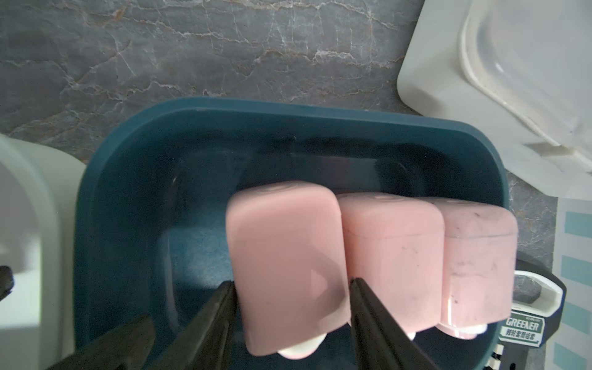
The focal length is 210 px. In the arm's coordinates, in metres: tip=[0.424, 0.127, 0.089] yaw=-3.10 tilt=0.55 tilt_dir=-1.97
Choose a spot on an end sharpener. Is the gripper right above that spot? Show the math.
End sharpener: pixel (282, 253)
Spot straight below the gripper: (292, 297)
Offset right in the image ≈ -0.007 m
Offset up in the image ≈ 0.021 m
Image right, in the arm's axes = (cos(yaw), sin(yaw)) = (cos(-3.10), sin(-3.10)) = (-0.999, -0.042)
Image up, in the arm's axes = (-sin(yaw), cos(yaw)) = (0.042, -0.999)
Move = offset right · image right + offset up · image up = -0.007 · (-0.999, -0.042) + 0.021 · (0.042, -0.999) = (0.008, -0.021) m
Target = tip + move = (0.424, 0.127) + (0.008, -0.021) = (0.432, 0.106) m
Length of the move = √(0.008² + (-0.021)²) = 0.022 m
Lined up (within 0.02 m)? 0.022 ≥ 0.02, so no
